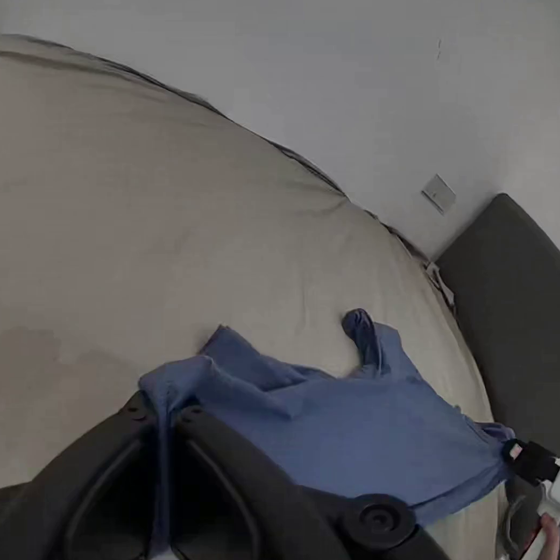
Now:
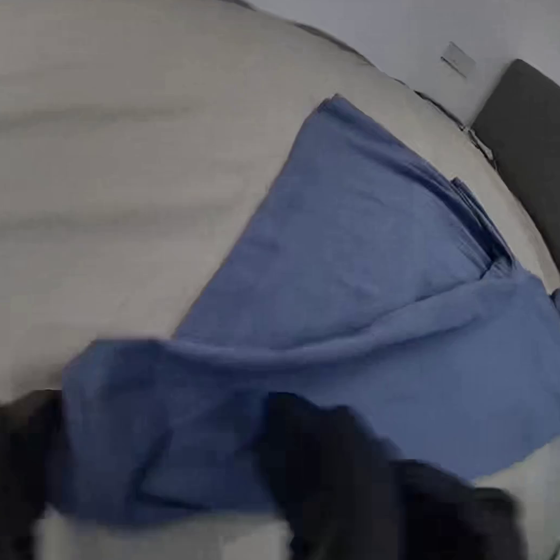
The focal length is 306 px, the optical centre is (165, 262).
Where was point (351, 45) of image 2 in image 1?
[325, 170]
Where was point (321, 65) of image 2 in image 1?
[279, 262]
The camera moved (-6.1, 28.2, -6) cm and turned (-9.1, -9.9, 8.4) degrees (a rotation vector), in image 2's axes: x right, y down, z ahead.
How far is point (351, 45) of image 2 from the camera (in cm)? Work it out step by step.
In image 1: (325, 170)
Lens distortion: too large to triangulate
Depth ≈ 84.0 cm
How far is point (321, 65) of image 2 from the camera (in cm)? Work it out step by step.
In image 1: (279, 262)
Lens distortion: too large to triangulate
Depth ≈ 46.4 cm
